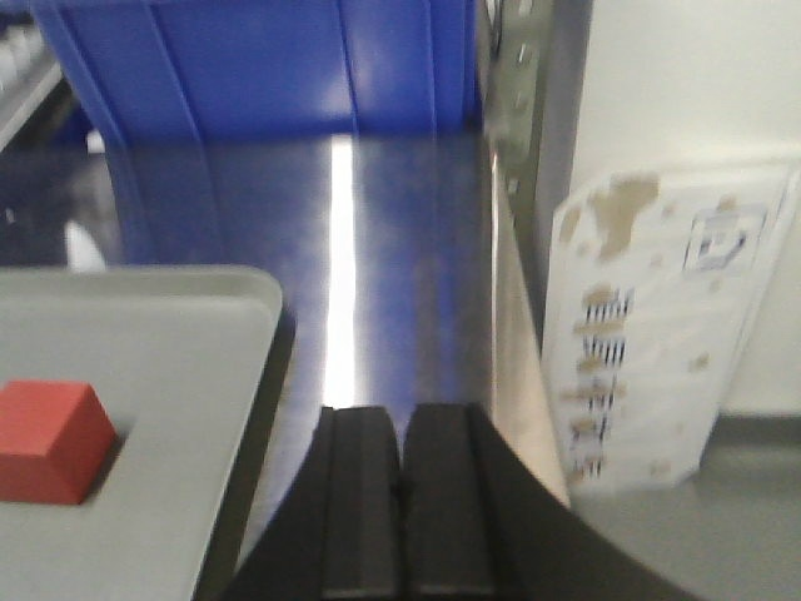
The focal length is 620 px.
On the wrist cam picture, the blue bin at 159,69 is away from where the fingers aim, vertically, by 1.9 inches up.
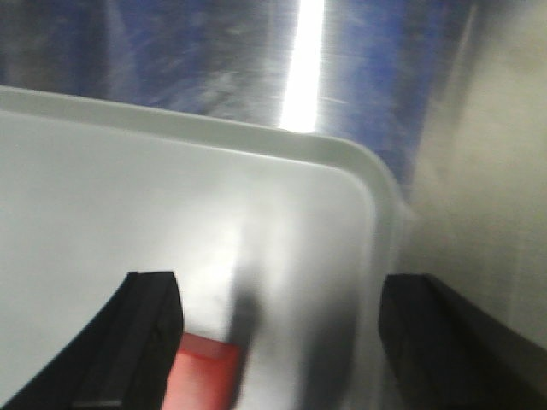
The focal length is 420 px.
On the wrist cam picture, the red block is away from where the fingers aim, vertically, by 2.1 inches down.
